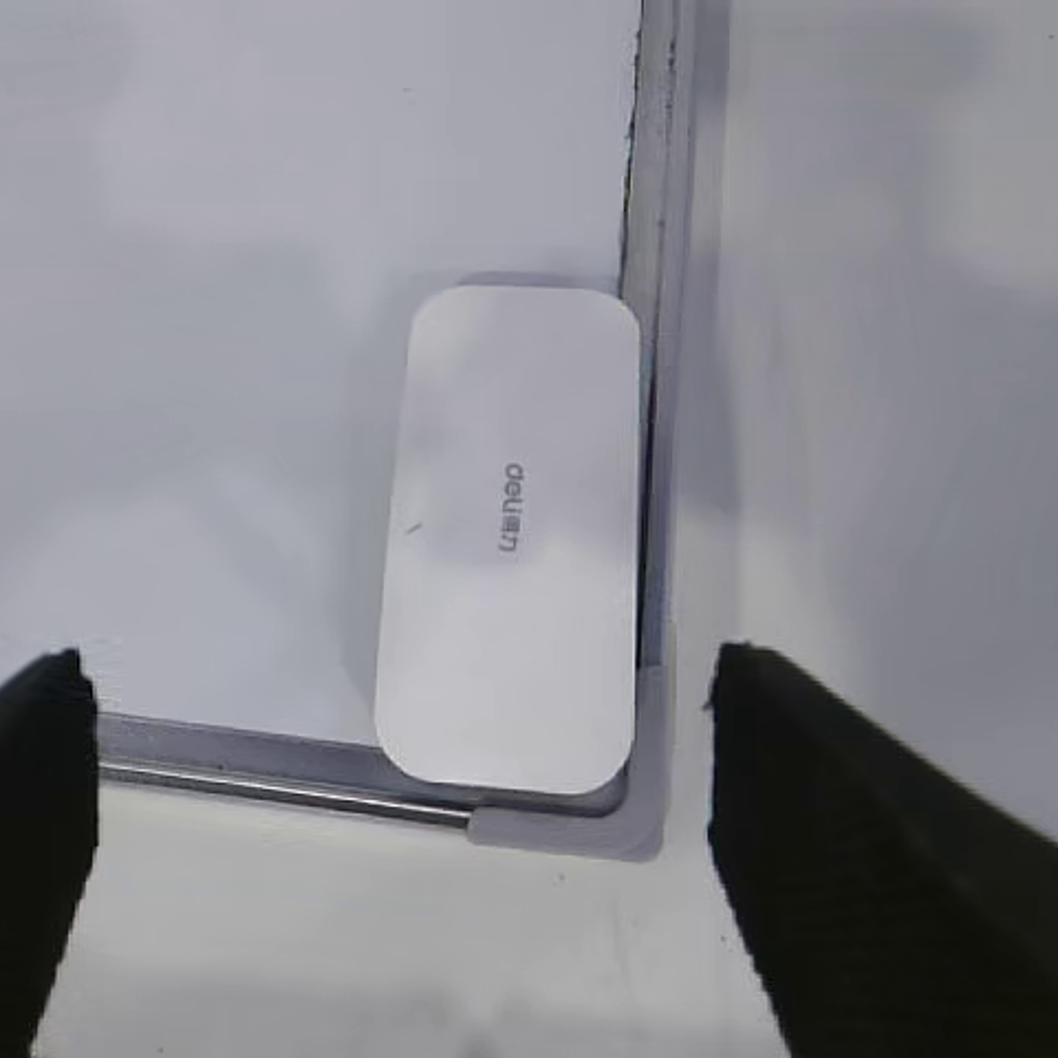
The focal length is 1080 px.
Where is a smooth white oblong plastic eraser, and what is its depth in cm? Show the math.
Pixel: (508, 629)
Endpoints: (389, 534), (637, 545)
Apparent span = sqrt((637 - 389)^2 + (545 - 534)^2) = 248 px
Real span ≈ 6.3 cm
Depth = focal length * real span / apparent span = 1080 * 6.3 / 248 = 27.4 cm
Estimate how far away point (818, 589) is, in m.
0.29
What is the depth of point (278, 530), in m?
0.31
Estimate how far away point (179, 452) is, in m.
0.32
